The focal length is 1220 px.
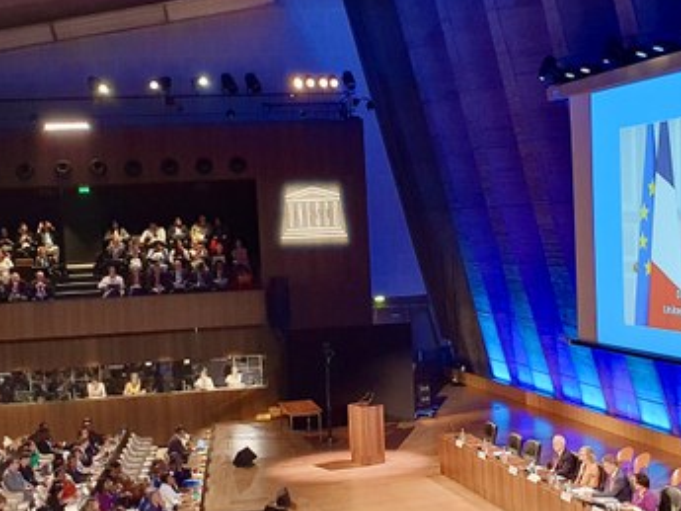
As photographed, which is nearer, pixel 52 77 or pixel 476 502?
pixel 476 502

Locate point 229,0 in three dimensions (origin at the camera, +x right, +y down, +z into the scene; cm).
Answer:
(-228, -525, 2585)

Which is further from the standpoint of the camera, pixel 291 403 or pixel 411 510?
pixel 291 403

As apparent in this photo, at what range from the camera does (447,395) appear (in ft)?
76.2

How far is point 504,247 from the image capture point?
1986cm

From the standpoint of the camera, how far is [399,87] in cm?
2431

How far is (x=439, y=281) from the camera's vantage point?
82.7 feet

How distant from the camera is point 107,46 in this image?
25749mm

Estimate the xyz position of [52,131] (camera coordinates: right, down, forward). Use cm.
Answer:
(-534, -229, 2312)

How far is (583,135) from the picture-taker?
1576 cm

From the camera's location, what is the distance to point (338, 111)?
79.6 ft

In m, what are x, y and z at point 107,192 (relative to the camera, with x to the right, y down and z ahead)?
(-4.81, -1.29, 25.60)

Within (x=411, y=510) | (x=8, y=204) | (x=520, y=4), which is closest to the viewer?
(x=411, y=510)

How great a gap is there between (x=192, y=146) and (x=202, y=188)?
2.36 metres

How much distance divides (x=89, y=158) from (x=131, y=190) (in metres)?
2.54

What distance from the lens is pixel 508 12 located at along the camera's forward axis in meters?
17.1

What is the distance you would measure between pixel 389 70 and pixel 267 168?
3.27 metres

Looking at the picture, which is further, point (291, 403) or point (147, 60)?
point (147, 60)

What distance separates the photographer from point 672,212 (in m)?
13.7

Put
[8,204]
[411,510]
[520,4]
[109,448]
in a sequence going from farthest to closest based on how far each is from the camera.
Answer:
[8,204]
[109,448]
[520,4]
[411,510]

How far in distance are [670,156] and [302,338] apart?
32.1 feet

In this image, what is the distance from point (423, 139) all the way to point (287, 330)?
4603 millimetres

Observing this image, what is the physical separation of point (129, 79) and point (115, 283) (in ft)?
17.4
